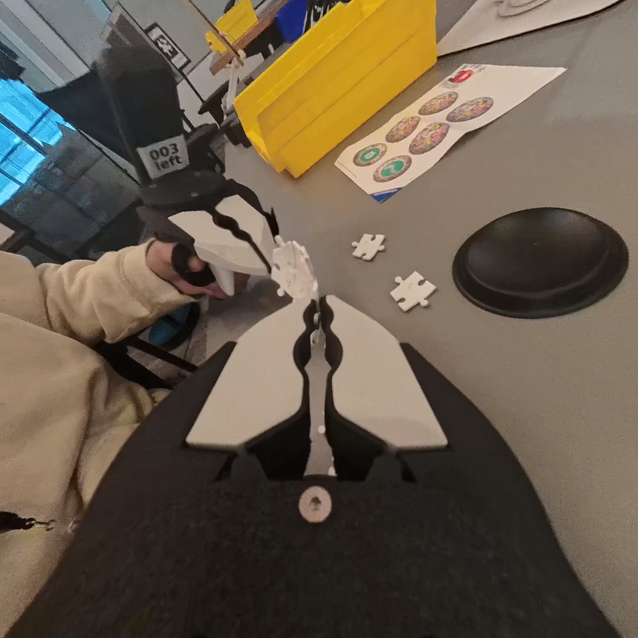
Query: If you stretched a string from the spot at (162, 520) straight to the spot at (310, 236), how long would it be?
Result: Close to 12.4 inches.
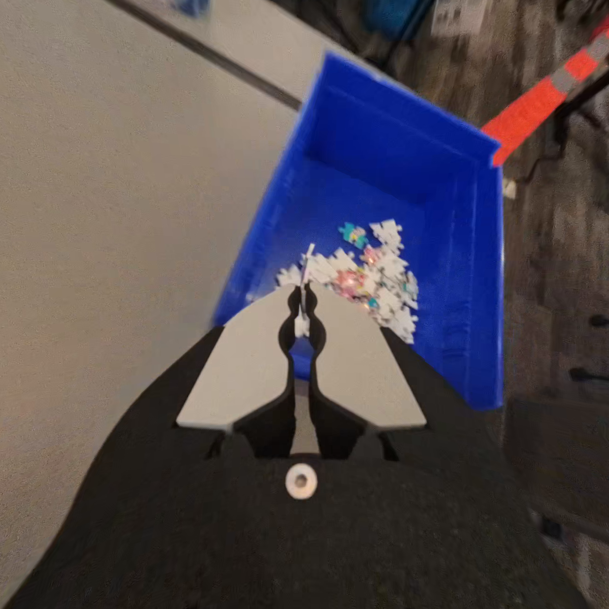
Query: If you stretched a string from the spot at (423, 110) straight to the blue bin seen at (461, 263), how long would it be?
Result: Close to 6.5 inches.
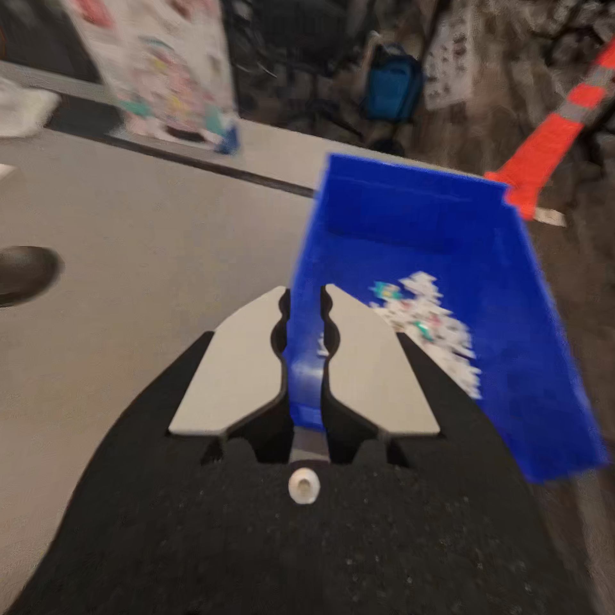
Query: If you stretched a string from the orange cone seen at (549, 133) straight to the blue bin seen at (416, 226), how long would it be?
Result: Close to 59.0 inches.
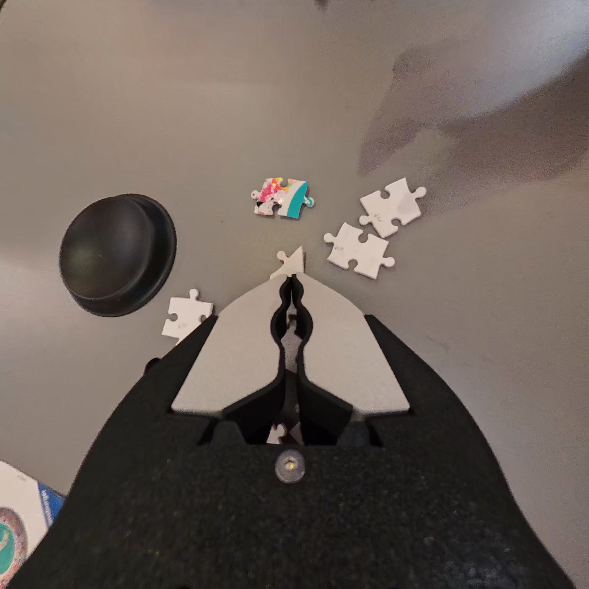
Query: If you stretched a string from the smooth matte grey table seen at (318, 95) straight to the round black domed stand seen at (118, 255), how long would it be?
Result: Close to 6.8 inches.
